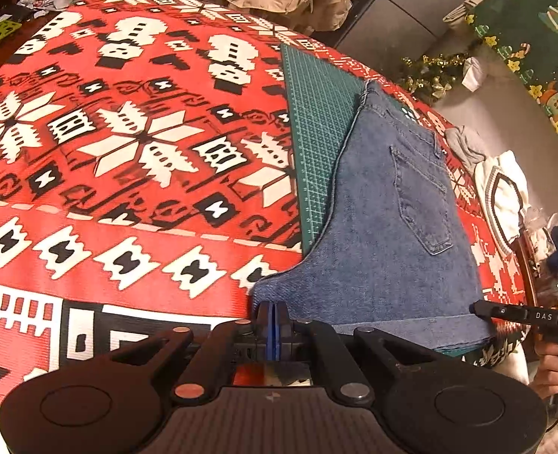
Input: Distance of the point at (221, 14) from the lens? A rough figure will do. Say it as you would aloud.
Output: thirty-four centimetres
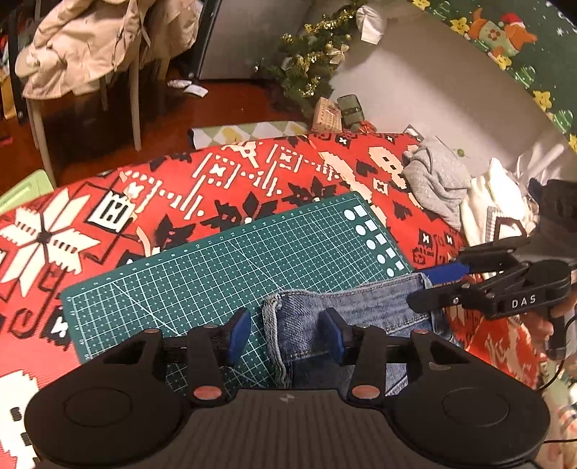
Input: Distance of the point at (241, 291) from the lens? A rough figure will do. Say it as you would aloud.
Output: eighteen centimetres
